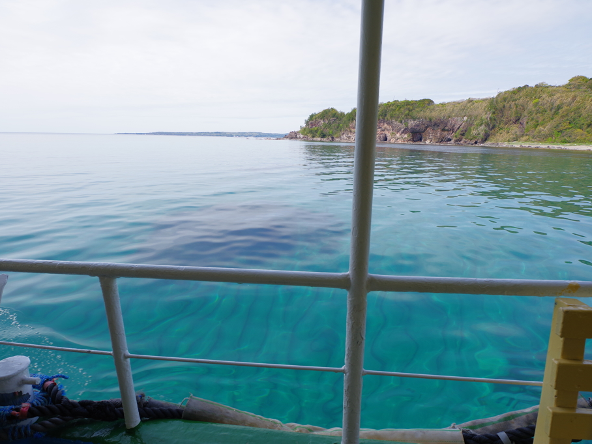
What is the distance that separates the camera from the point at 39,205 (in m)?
8.30

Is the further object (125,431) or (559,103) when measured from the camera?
(559,103)

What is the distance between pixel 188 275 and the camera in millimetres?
786

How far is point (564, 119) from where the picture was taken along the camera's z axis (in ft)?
78.4

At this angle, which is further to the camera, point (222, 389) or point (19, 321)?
point (19, 321)

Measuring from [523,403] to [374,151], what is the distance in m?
3.63

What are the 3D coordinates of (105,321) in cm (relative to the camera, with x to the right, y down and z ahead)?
(-222, 115, 401)

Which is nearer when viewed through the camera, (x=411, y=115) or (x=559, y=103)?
(x=559, y=103)

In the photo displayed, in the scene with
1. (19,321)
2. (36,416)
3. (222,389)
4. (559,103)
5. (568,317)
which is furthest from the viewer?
(559,103)

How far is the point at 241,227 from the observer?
7563 millimetres

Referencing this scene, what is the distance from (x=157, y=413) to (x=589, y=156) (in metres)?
28.8

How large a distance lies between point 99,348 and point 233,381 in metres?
1.50

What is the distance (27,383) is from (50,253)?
5.63 m

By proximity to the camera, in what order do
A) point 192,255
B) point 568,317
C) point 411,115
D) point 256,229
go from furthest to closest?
point 411,115 → point 256,229 → point 192,255 → point 568,317

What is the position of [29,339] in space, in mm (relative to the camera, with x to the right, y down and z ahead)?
(-2763, 1214, 3555)

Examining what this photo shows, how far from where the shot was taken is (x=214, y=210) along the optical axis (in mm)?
8847

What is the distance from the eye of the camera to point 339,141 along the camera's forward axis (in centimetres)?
4929

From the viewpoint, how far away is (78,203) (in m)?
8.83

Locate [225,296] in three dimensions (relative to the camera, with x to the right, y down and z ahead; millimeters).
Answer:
(-970, 1016, 4717)

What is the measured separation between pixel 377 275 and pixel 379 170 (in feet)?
50.1

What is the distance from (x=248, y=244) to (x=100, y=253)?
2534mm

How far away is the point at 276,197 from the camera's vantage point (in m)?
10.4

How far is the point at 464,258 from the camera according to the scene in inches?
249
